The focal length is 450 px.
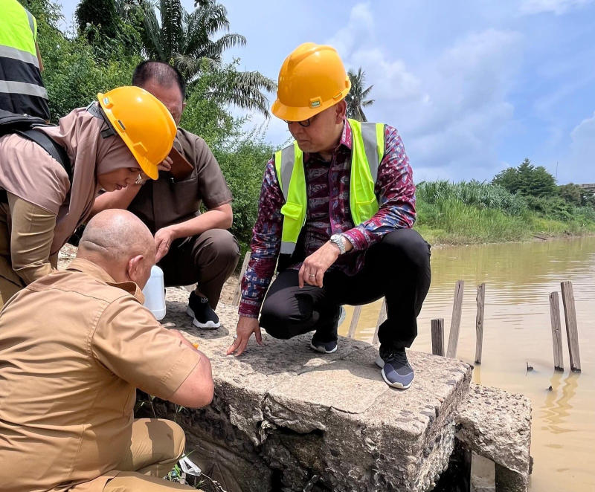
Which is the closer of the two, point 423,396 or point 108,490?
point 108,490

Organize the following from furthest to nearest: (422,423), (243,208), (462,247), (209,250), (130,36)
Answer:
1. (462,247)
2. (130,36)
3. (243,208)
4. (209,250)
5. (422,423)

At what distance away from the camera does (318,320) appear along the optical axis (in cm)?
227

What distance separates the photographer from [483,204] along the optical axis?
24188 mm

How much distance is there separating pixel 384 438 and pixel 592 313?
668 cm

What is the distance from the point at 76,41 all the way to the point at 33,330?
28.9 ft

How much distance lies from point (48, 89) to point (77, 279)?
23.5ft

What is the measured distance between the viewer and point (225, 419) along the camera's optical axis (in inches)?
77.1

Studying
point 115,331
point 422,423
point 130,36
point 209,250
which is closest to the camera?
point 115,331

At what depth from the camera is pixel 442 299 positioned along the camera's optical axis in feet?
26.0

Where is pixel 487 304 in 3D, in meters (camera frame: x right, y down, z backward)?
(3.20, 0.98, -7.51)

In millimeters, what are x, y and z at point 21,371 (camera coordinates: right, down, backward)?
(-719, 329, -1163)

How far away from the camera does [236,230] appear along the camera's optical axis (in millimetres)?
8797

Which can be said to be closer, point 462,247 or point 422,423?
point 422,423

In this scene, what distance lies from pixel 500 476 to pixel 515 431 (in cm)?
25

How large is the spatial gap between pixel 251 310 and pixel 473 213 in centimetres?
2053

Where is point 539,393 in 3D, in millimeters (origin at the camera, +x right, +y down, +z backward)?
(2087, 1273, -3844)

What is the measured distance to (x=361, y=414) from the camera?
64.2 inches

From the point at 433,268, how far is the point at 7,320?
38.8ft

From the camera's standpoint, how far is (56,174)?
1706 mm

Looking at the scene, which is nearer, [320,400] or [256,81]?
[320,400]

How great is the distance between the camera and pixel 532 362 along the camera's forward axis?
4668mm

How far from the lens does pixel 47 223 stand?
1.75 meters
